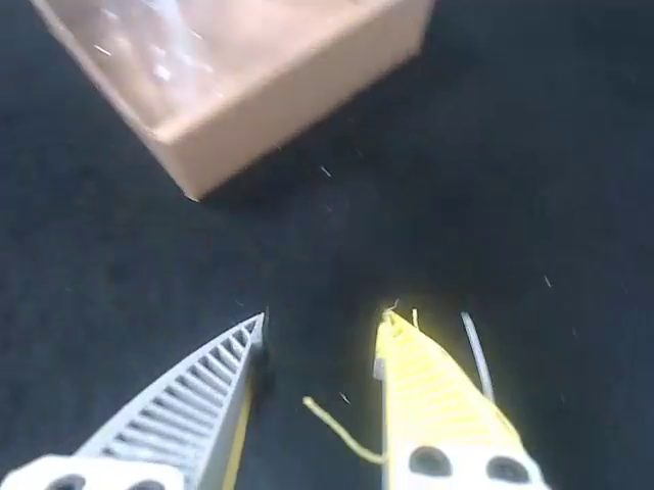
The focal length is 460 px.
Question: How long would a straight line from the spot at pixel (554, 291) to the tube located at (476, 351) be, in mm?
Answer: approx. 48 mm

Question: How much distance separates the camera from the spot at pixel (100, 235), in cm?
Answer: approx. 24.1 cm

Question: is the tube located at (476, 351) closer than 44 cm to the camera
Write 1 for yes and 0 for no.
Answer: 1

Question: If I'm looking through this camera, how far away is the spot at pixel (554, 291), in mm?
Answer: approx. 215 mm

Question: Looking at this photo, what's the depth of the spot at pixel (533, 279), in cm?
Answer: approx. 21.8 cm

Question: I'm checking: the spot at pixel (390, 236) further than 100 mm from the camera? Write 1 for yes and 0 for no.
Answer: 1

